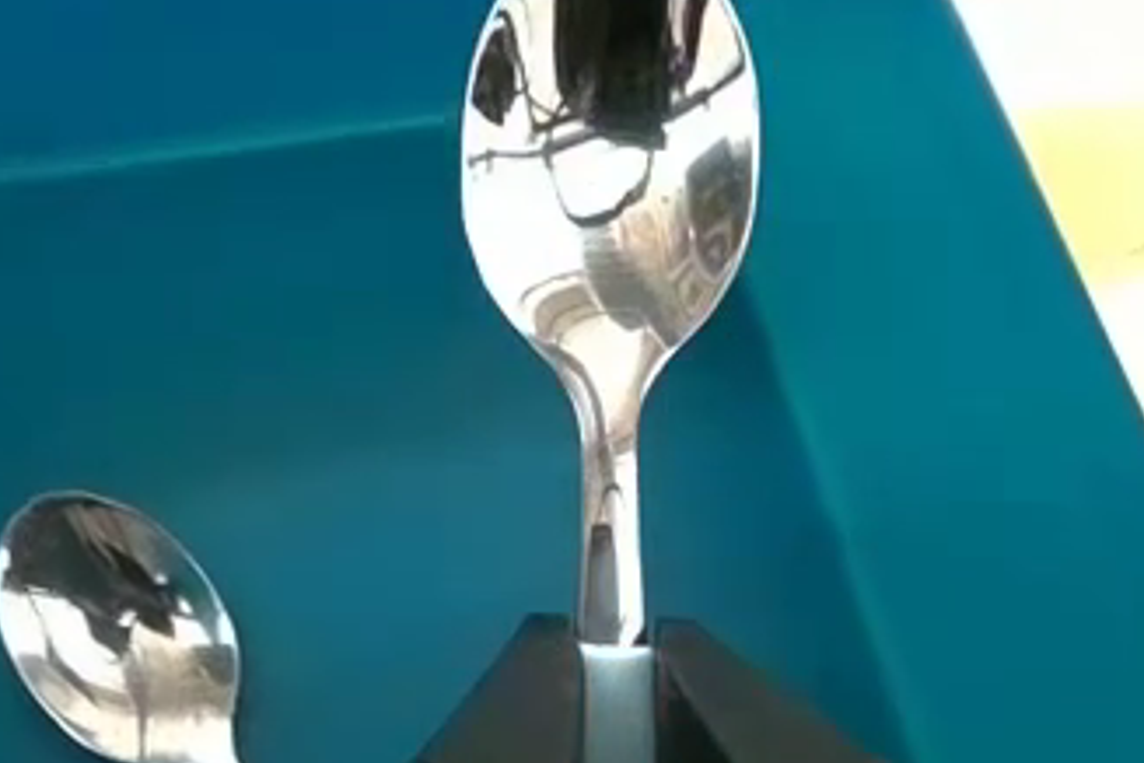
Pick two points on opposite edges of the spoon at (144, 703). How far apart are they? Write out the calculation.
Real size ≈ 2.6 cm
Edge pixels: (96, 751), (230, 618)
Apparent size = √((230 − 96)² + (751 − 618)²) = 189 px
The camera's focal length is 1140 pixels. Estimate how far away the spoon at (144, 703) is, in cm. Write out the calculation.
Distance = focal length × real size / apparent size = 1140 × 2.6 / 189 = 15.7 cm
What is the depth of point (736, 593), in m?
0.189
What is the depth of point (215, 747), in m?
0.163
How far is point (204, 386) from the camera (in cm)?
19.0
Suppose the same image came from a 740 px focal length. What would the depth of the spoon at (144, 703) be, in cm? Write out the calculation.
Distance = focal length × real size / apparent size = 740 × 2.6 / 189 = 10.2 cm
